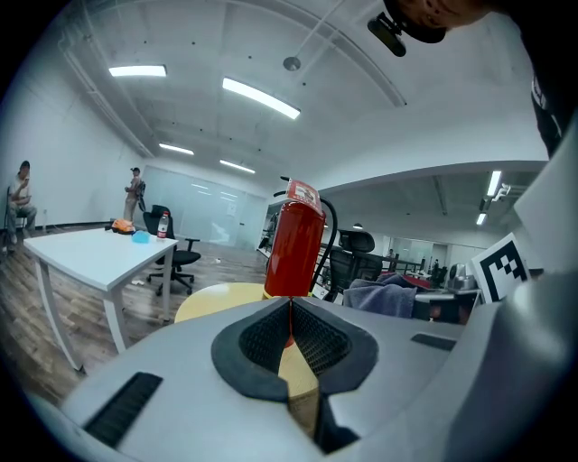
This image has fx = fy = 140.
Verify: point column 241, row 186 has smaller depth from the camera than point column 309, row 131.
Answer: no
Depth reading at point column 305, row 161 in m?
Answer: 3.83
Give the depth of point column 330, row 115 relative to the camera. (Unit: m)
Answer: 2.40
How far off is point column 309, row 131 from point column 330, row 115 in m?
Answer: 0.77
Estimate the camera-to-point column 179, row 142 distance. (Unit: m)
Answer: 3.75
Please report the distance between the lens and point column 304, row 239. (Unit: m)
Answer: 0.33
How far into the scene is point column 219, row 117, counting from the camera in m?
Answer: 2.94
